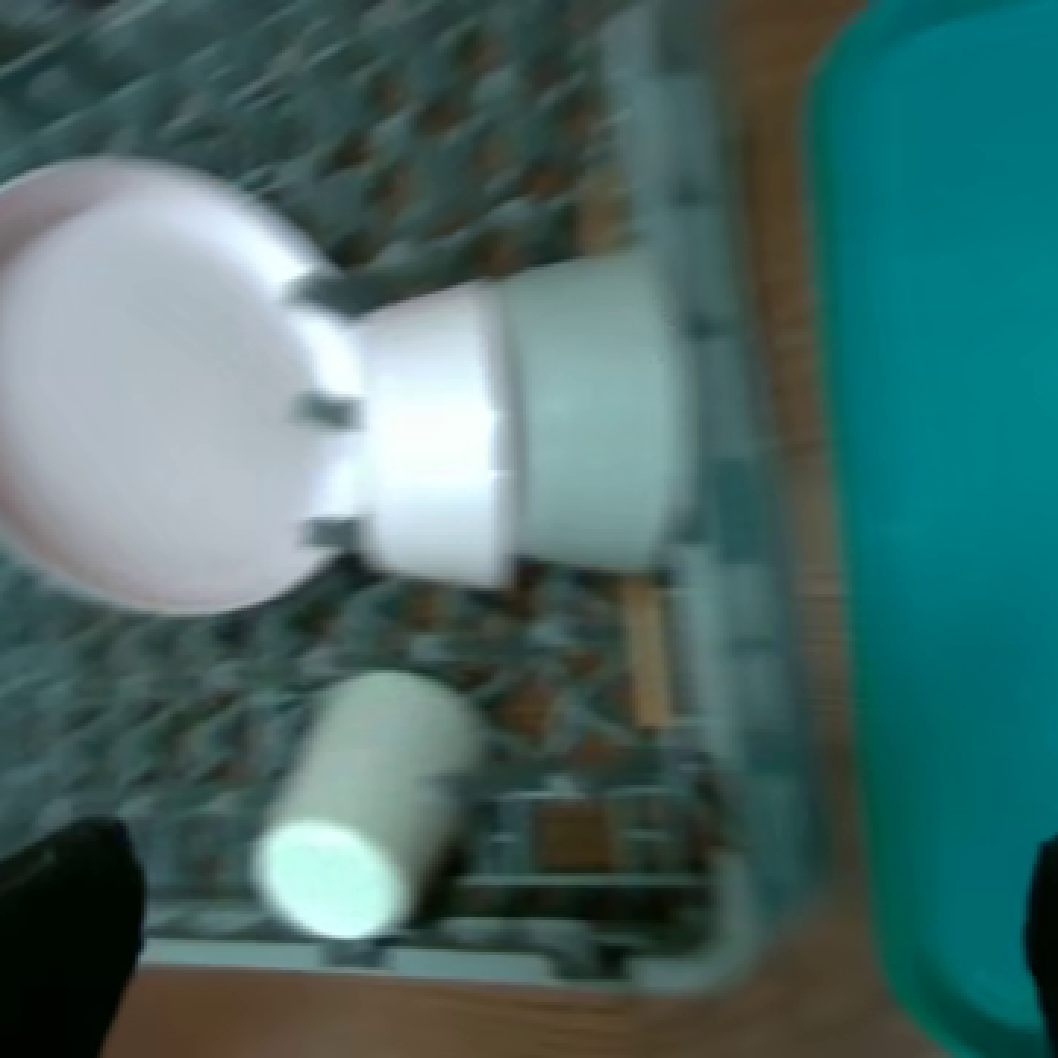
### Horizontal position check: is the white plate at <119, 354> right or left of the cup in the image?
Left

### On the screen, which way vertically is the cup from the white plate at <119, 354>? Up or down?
Down

